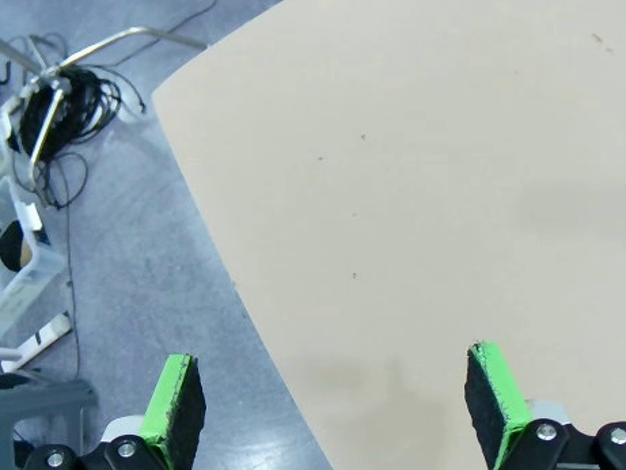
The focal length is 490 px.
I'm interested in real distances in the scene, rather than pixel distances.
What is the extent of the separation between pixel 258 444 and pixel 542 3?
48.94 inches

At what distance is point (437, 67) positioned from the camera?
0.34 metres

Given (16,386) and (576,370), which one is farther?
(16,386)

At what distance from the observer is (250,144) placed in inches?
14.46

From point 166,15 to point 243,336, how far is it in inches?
44.92

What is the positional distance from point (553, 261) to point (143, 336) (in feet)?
4.39

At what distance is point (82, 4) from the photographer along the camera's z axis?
1.76 metres

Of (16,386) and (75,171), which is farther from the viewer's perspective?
(75,171)

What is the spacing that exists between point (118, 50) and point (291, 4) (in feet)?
5.05

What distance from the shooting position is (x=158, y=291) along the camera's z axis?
1.42 m

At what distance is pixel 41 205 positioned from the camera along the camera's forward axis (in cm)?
158.2

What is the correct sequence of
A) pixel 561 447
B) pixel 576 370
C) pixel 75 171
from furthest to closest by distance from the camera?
1. pixel 75 171
2. pixel 576 370
3. pixel 561 447

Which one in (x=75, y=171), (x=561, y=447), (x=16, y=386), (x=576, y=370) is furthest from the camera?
(x=75, y=171)

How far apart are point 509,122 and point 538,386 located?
17.7 centimetres

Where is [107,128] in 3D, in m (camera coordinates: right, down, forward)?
(-0.719, -0.367, 1.595)

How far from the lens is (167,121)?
0.39m

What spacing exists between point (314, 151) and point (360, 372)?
15.8 cm

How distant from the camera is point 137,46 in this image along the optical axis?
1628mm

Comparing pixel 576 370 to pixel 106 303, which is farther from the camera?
pixel 106 303

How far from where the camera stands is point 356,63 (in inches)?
13.94

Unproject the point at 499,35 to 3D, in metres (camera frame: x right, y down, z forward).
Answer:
(0.135, -0.147, 0.325)

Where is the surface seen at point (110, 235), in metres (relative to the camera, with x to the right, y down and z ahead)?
(-0.657, 0.003, 1.510)

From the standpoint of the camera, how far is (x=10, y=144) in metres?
1.62
